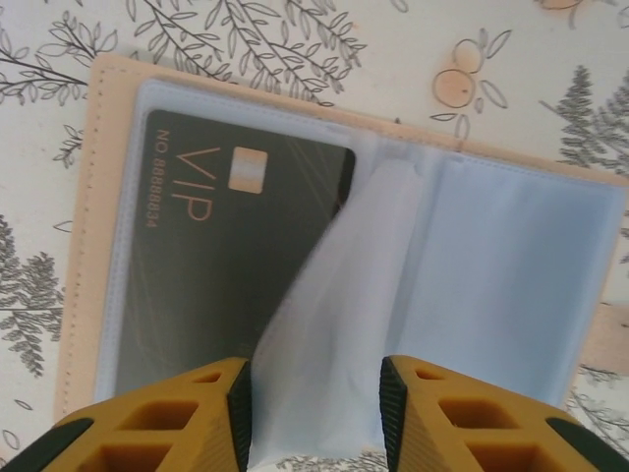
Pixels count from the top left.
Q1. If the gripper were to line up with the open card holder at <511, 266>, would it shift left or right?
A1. Right.

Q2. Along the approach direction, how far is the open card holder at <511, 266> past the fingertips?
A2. 0.034 metres.

